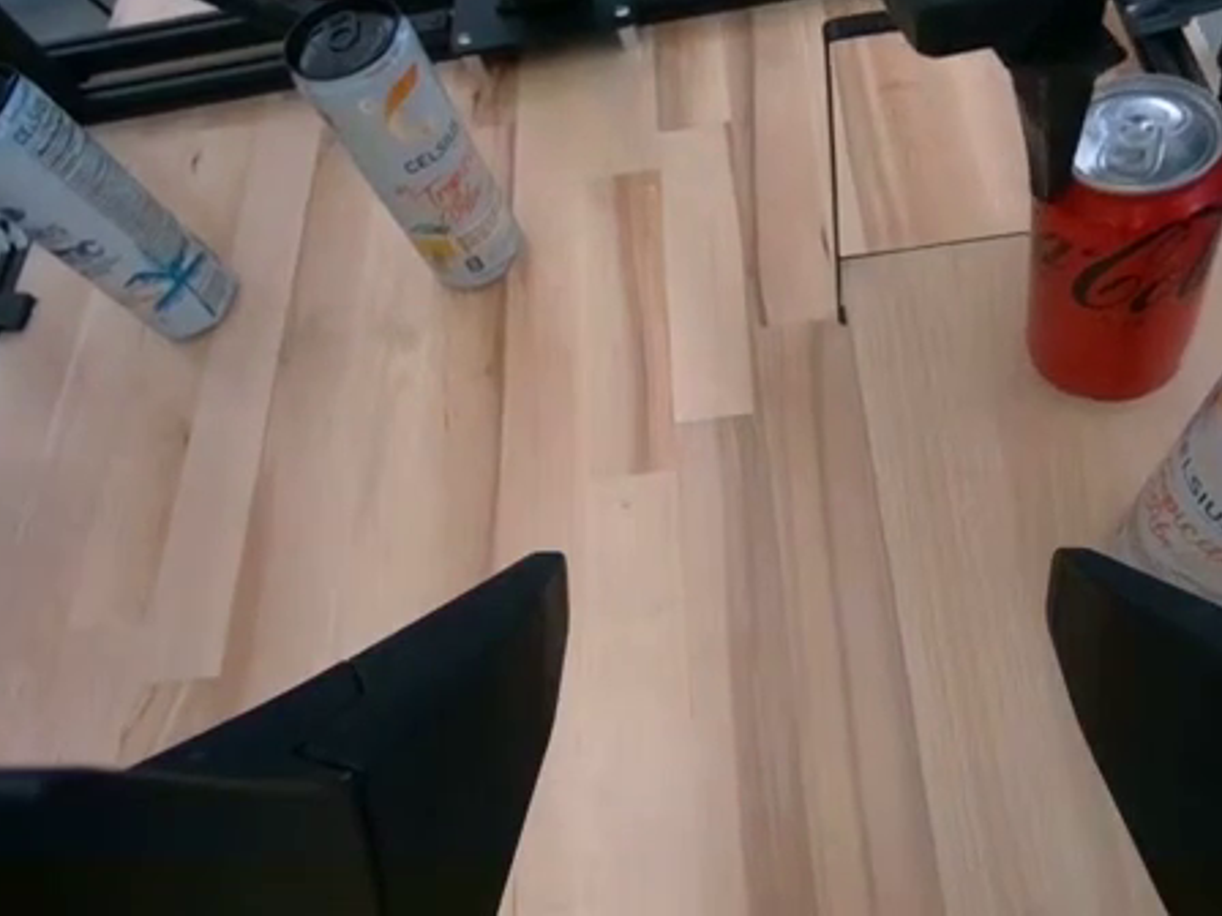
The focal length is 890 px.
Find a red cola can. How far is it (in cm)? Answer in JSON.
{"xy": [1127, 233], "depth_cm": 29.2}
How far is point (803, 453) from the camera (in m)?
0.445
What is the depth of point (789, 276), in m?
0.495
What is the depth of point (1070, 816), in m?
0.319
